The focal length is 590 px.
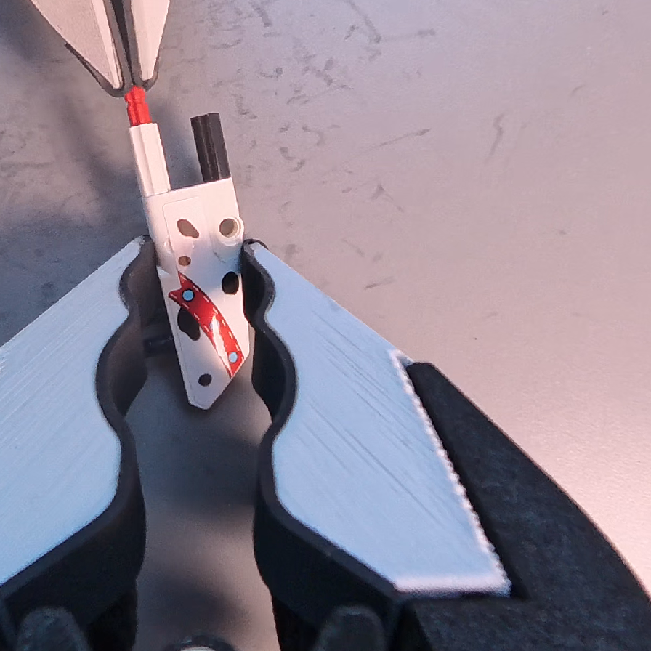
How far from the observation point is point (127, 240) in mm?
147

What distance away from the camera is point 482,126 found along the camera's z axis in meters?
0.17

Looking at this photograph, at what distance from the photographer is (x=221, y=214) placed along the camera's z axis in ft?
0.46

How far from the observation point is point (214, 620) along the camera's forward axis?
14.4 cm

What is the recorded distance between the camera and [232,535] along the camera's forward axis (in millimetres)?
147

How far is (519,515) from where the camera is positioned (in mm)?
79

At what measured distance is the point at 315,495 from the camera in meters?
0.08

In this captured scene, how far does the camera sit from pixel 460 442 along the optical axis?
88 mm

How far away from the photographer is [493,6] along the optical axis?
6.87 inches
